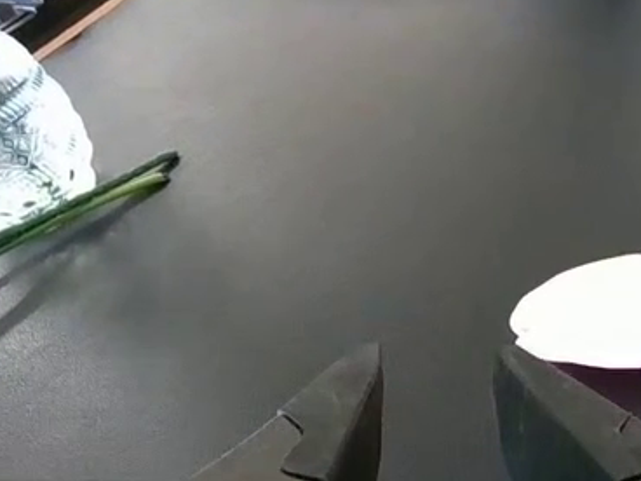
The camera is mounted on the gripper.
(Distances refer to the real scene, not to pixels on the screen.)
Query: Checking: how far is point (300, 342) from point (469, 39)? No need to be exact.
Result: 20 centimetres
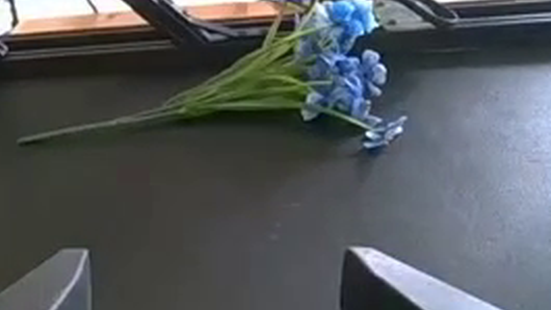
Query: Checking: how far is point (246, 107) from point (186, 223)? No need to be exact.
Result: 14 centimetres
